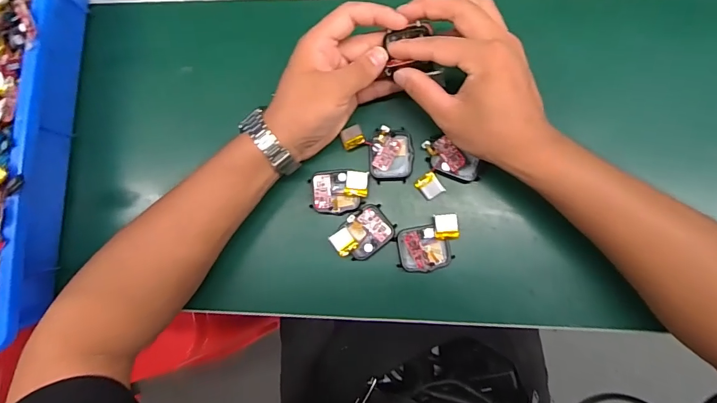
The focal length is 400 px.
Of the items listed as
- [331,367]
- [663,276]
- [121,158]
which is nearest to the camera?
[663,276]

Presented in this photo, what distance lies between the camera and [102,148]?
412 millimetres

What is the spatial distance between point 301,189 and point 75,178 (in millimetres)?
222

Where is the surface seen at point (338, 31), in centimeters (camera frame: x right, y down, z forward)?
(-1.5, -13.0, 30.8)

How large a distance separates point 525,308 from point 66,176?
0.436m

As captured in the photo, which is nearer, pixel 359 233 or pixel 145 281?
pixel 145 281

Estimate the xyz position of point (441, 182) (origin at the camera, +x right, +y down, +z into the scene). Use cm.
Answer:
(7.2, -1.7, 35.0)

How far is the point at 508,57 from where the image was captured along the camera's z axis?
275mm

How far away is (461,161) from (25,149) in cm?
35.9

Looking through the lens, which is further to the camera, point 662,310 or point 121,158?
point 121,158

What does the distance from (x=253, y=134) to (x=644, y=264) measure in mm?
306

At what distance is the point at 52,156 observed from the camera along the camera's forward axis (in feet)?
1.175

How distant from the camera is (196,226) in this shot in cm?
31.2

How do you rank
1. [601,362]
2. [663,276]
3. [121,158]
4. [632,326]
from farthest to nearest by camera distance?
[601,362] → [121,158] → [632,326] → [663,276]

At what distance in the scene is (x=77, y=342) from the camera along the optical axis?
0.955 ft

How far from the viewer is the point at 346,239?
0.349m

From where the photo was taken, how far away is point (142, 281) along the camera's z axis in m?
0.296

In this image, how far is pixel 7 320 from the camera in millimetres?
317

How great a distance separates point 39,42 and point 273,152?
21.9cm

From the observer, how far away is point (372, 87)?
0.350 metres

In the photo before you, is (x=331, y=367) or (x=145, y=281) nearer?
(x=145, y=281)

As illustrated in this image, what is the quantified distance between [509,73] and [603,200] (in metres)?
0.112

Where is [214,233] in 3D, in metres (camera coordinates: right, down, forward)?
(-0.116, 0.026, 0.324)
